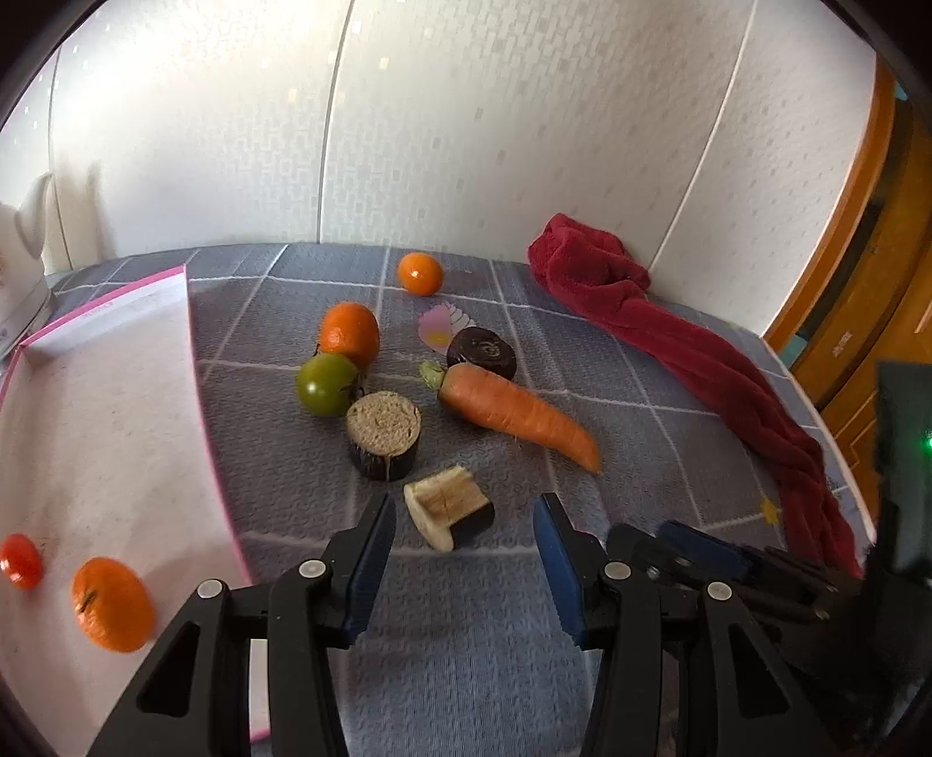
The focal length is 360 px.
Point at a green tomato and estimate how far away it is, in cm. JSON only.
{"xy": [325, 384], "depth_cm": 16.5}
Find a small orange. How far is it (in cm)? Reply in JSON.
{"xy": [419, 273], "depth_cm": 26.2}
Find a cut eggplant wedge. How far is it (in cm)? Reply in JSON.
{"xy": [450, 506], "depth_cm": 13.6}
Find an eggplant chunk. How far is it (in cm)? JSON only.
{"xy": [384, 434], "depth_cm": 15.5}
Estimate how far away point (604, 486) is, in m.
0.193
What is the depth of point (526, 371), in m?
0.245
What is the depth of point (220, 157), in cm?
22.2
